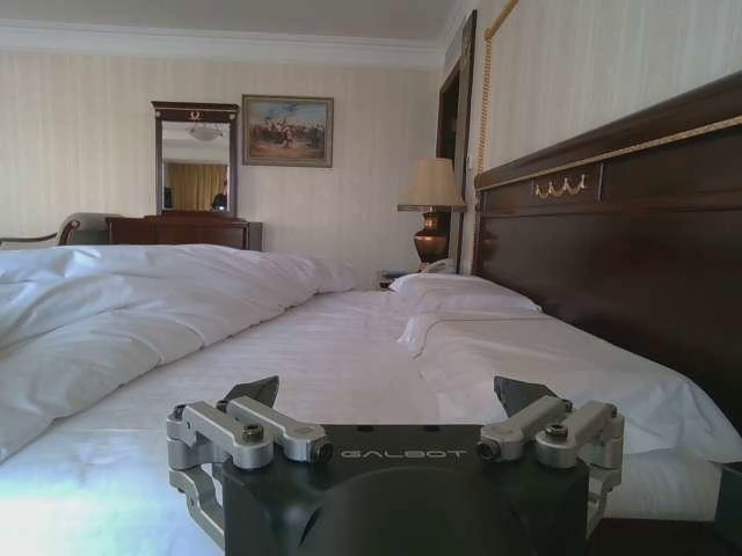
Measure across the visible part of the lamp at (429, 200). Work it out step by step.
Actual span ≈ 57.7 cm
Edge pixels: (417, 163), (446, 251)
Span in pixels = √((446 − 417)² + (251 − 163)²) = 93 px
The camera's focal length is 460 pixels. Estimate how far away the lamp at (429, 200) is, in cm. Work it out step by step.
Distance = focal length × actual span / span in pixels = 460 × 57.7 / 93 = 285.4 cm
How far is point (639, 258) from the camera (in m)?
1.03
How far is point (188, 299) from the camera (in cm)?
110.6
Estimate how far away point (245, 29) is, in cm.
383.0
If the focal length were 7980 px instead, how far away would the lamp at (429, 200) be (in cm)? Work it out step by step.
Distance = focal length × actual span / span in pixels = 7980 × 57.7 / 93 = 4951.0 cm
